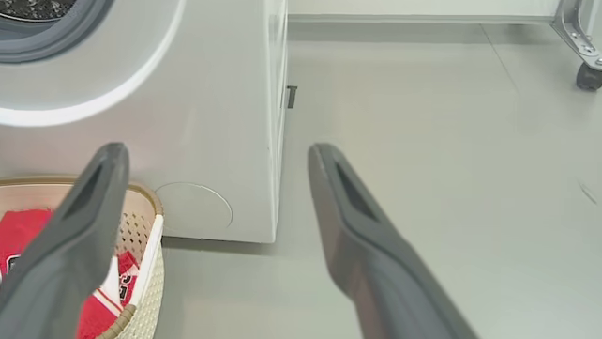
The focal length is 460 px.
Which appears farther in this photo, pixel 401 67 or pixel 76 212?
pixel 401 67

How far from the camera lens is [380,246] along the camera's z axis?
0.265ft

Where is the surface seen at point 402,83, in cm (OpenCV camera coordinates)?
(18.8, -16.5, 92.4)

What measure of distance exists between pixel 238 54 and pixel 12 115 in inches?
10.75

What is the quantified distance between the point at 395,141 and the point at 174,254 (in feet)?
1.32

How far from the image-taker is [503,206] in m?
0.70

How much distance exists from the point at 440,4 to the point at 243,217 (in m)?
0.67

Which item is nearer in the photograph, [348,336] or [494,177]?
[348,336]

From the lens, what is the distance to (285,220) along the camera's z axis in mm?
652

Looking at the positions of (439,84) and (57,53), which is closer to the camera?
(57,53)

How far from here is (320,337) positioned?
534 mm

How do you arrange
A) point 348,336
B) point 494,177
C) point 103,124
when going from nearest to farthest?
point 103,124 → point 348,336 → point 494,177

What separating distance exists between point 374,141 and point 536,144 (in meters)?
0.24

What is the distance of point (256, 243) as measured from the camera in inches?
24.34

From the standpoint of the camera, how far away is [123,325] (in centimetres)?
37.6

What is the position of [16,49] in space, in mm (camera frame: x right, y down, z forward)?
(-284, -118, 407)

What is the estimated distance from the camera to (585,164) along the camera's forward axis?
0.77 metres

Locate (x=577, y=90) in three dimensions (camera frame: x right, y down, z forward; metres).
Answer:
(0.481, -0.143, 0.917)

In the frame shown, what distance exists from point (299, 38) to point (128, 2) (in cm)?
70.8

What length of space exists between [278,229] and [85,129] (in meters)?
0.29

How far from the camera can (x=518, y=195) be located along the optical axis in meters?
0.72

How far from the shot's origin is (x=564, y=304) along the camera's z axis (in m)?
0.59

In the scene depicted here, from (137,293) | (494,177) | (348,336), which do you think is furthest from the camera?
(494,177)
